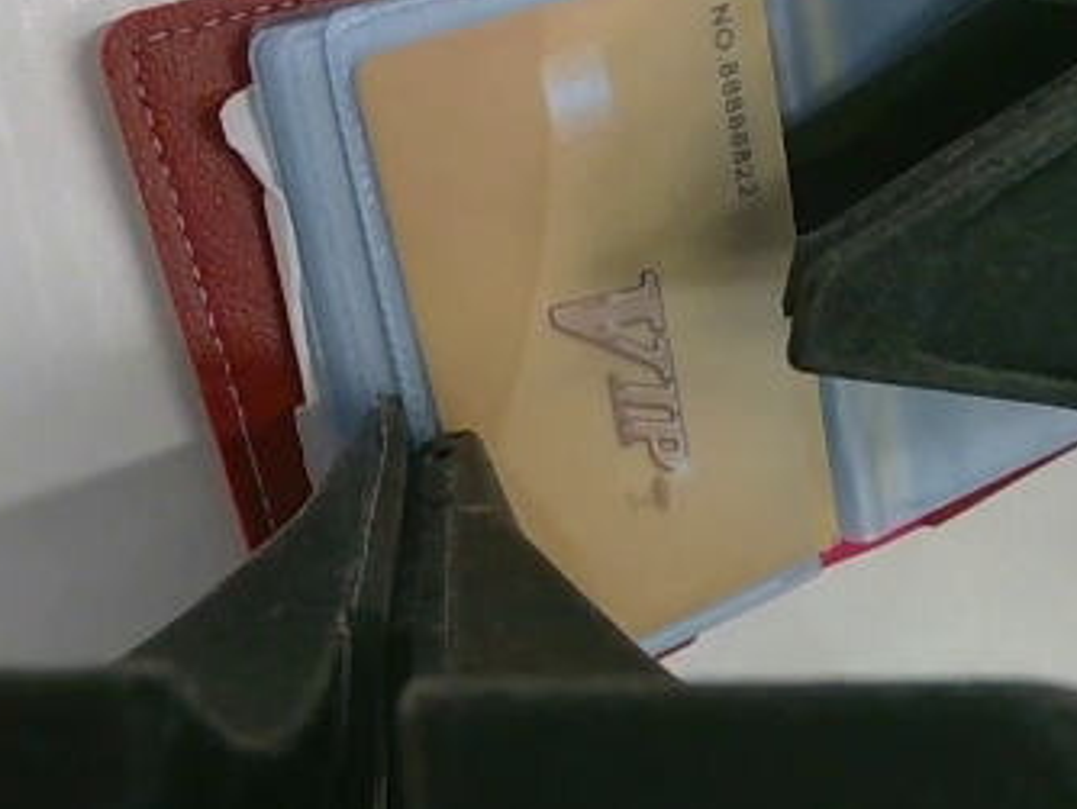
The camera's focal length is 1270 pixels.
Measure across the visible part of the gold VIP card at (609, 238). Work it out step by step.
Physical size ≈ 8.2 cm
Endpoints: (550, 9), (705, 608)
Size in pixels = √((705 - 550)² + (608 - 9)²) = 619 px
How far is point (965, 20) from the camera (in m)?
0.165
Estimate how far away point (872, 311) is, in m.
0.134
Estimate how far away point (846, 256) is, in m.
0.133
